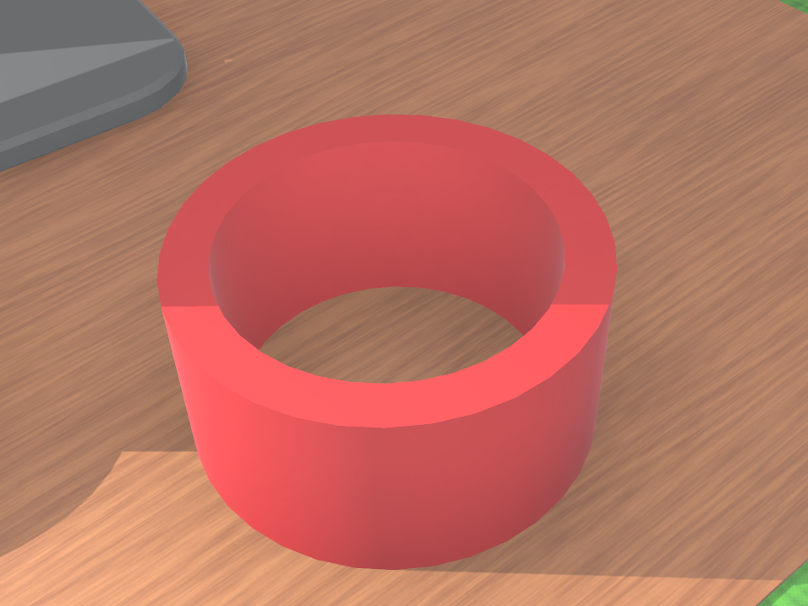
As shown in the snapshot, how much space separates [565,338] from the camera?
0.752 ft

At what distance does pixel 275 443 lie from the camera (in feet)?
0.74

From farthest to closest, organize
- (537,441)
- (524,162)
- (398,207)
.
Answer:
1. (398,207)
2. (524,162)
3. (537,441)

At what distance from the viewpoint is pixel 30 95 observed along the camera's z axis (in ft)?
1.18

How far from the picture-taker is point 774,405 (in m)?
0.28

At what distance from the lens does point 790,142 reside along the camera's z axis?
349 millimetres

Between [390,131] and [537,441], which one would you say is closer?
[537,441]

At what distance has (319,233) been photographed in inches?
11.43

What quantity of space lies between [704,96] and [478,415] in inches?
7.50

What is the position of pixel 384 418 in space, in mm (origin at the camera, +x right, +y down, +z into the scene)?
(-4, 21, 216)

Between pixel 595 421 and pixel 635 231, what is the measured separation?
7.5cm

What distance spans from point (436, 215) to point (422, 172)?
0.045 ft

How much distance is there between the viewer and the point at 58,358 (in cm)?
29.5

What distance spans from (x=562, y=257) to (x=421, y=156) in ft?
0.15

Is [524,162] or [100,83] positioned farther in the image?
[100,83]

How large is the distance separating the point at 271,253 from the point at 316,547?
0.07 meters

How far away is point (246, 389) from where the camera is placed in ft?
0.73

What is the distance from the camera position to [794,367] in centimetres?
28.6

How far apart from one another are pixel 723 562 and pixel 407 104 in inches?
7.14

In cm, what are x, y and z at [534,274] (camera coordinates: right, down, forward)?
(3.1, -0.7, 27.7)

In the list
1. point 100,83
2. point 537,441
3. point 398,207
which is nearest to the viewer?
point 537,441

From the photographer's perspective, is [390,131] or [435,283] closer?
[390,131]

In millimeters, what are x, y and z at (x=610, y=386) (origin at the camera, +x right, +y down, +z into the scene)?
(50, 20, 283)
